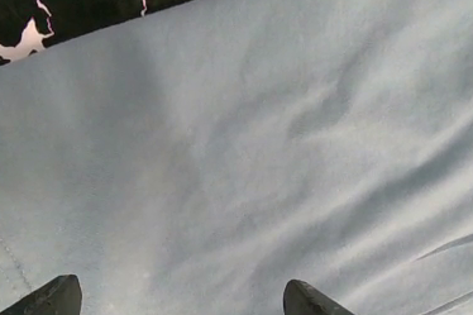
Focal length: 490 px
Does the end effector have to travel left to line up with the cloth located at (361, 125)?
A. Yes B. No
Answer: B. No
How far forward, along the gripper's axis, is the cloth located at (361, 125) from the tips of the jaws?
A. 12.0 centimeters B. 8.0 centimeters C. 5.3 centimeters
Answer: B. 8.0 centimeters
